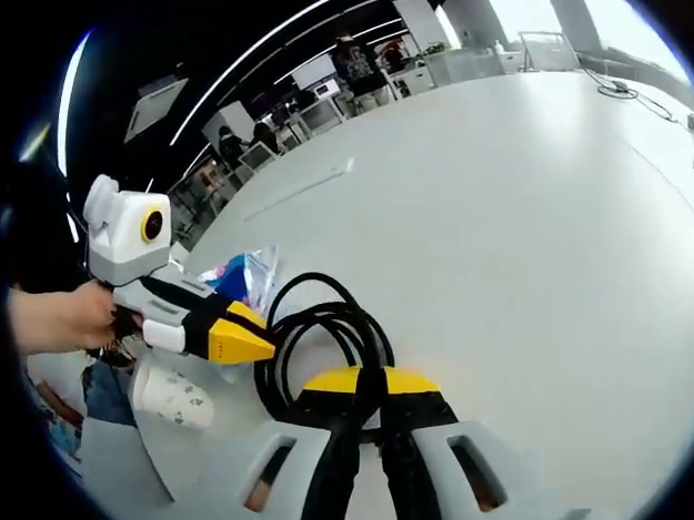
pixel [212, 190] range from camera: 4.37 metres
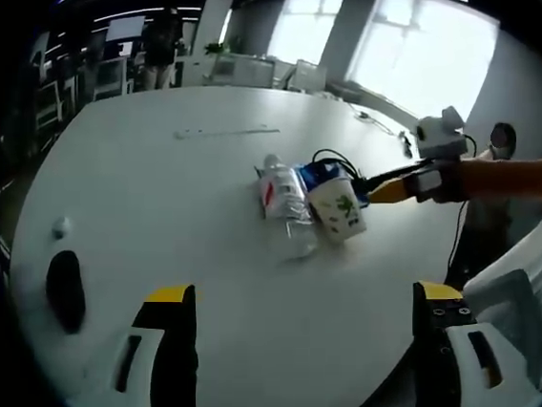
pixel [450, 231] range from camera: 0.38 metres
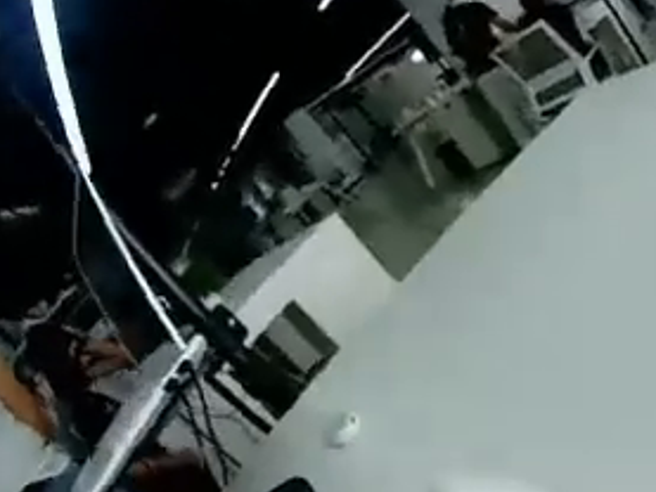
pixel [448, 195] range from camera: 4.36 metres
